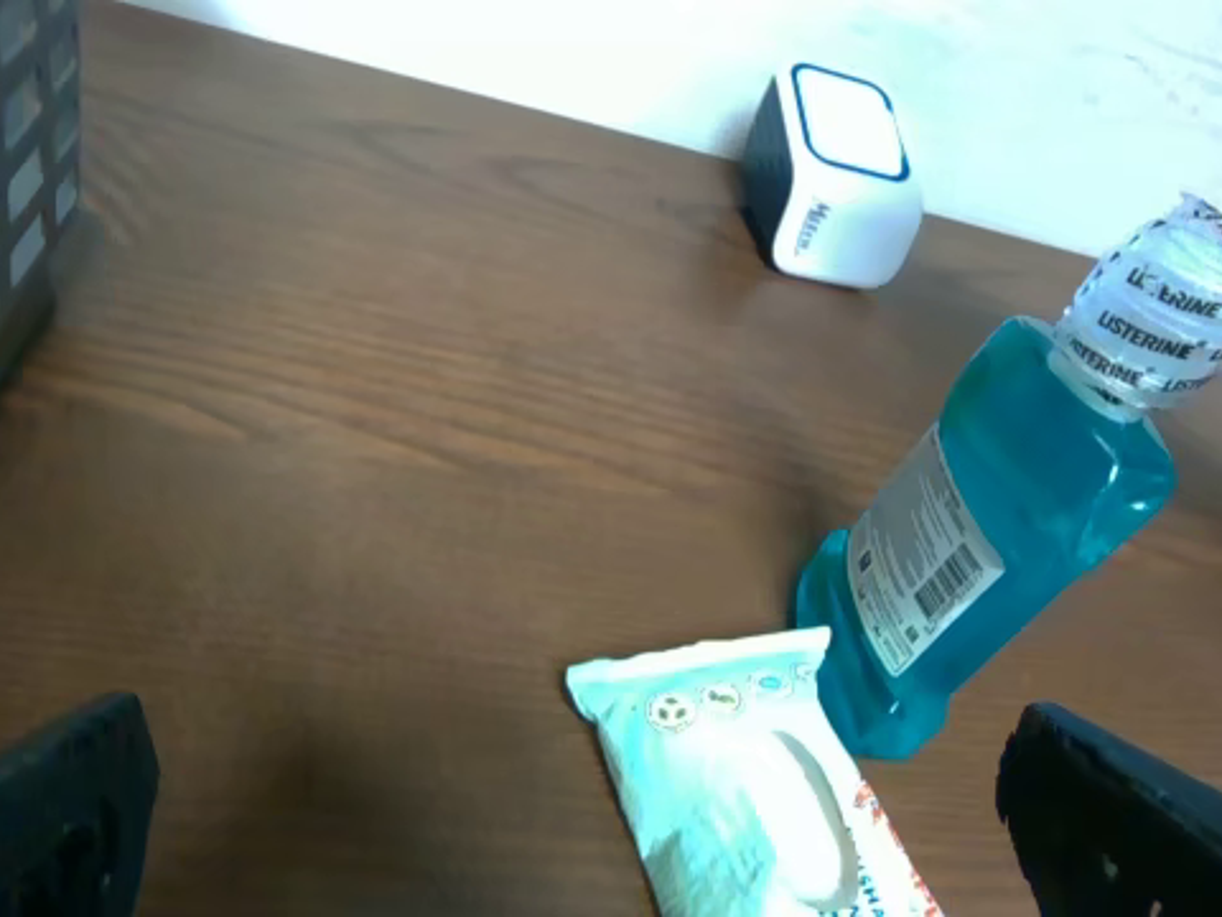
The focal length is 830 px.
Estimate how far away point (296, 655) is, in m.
0.237
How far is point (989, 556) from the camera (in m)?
0.219
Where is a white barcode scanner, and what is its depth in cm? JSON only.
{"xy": [833, 194], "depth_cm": 45.8}
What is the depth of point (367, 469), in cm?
29.3
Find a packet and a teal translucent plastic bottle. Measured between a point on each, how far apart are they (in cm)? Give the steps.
Packet: at (765, 839), depth: about 20.4 cm
Teal translucent plastic bottle: at (1032, 482), depth: about 21.0 cm
Difference across the image: about 11.2 cm
Depth difference = 21.0 - 20.4 = 0.6 cm
Straight-line distance = sqrt(difference across the image^2 + depth difference^2) = sqrt(11.2^2 + 0.6^2) = 11.2 cm
